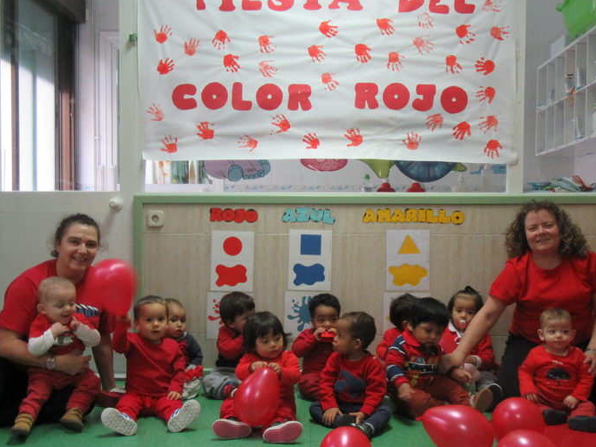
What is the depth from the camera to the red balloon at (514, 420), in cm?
207.2
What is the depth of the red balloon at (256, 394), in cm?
221.1
